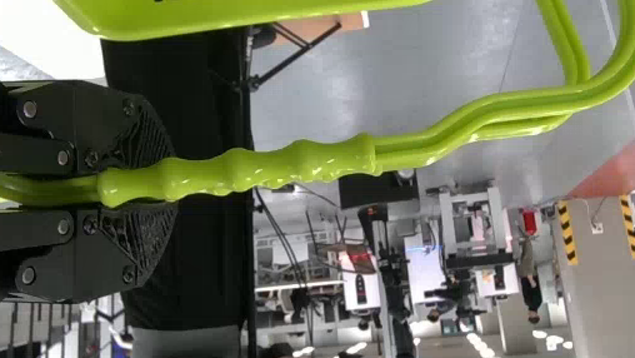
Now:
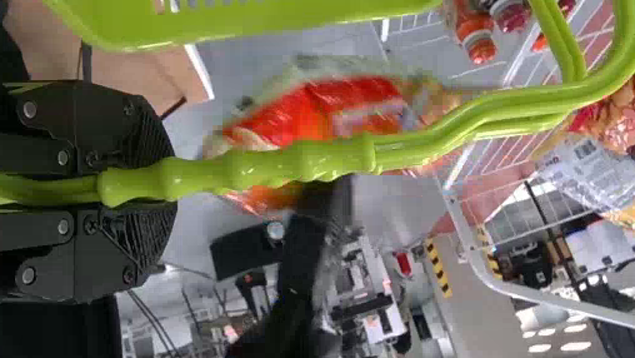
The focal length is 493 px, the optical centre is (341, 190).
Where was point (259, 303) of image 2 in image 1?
[378, 237]
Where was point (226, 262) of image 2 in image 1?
[352, 193]
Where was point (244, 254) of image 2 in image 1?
[371, 188]
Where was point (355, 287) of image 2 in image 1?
[474, 238]
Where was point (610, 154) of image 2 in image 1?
out of view
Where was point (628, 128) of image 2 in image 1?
out of view
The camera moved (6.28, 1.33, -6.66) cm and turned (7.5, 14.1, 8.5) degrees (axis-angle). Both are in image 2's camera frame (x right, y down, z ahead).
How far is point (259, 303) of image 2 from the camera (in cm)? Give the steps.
Same point in image 1: (378, 237)
Lens distortion: small
Corrected for the turn = (378, 237) rotated by (-7.5, -14.1, -8.5) degrees = (267, 307)
Disparity in x = 267 - 259 = 8 px, too small to triangulate
Depth ~ 376.4 cm
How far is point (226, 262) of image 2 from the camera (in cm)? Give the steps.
Same point in image 1: (352, 193)
Lens distortion: small
Corrected for the turn = (352, 193) rotated by (-7.5, -14.1, -8.5) degrees = (234, 266)
Disparity in x = 234 - 226 = 8 px, too small to triangulate
Depth ~ 342.6 cm
